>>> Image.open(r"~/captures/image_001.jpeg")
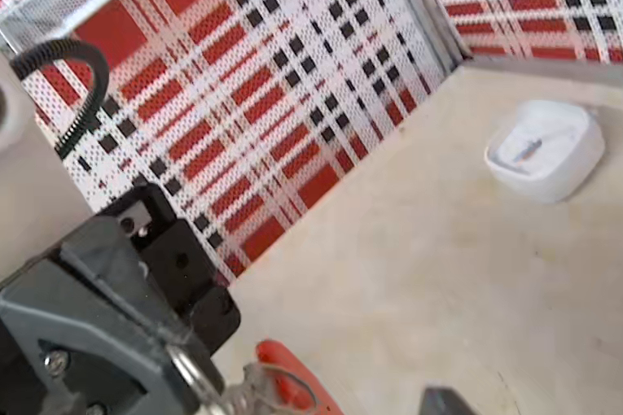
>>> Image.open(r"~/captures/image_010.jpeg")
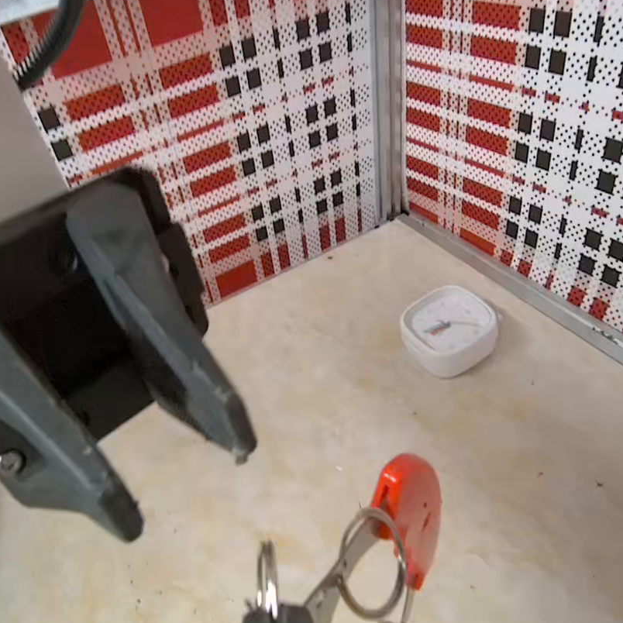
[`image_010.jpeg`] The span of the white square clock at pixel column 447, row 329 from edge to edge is 10.1 centimeters.
